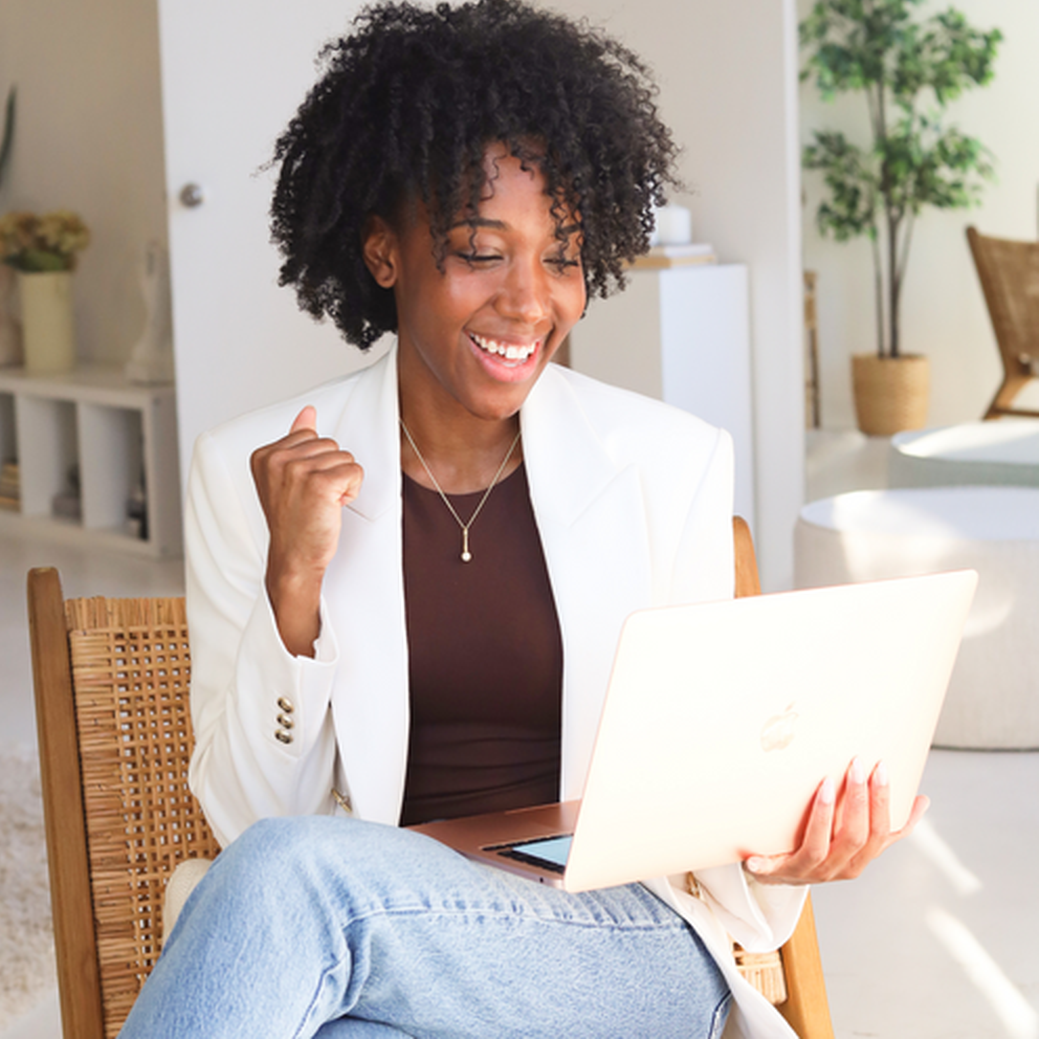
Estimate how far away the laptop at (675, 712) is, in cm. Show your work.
Edges: (425, 826), (936, 730)
Real size ~ 31.8 cm
Apparent size = sqrt((936 - 425)**2 + (826 - 730)**2) = 520 px
Focal length ~ 1570 px
Distance from the camera = focal length * real size / apparent size = 1570 * 31.8 / 520 = 96.0 cm
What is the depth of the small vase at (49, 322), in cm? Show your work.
Edges: (44, 272), (49, 372)
Real size ~ 35.2 cm
Apparent size = sqrt((49 - 44)**2 + (372 - 272)**2) = 100 px
Distance from the camera = focal length * real size / apparent size = 1570 * 35.2 / 100 = 552.6 cm
